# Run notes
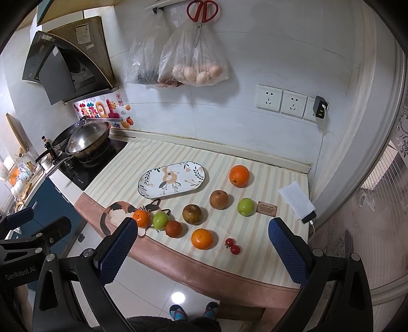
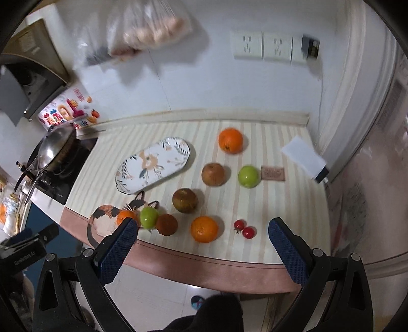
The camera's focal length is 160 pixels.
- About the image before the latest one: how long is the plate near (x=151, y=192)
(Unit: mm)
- 280 millimetres.
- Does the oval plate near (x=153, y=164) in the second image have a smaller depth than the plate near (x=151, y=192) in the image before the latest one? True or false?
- True.
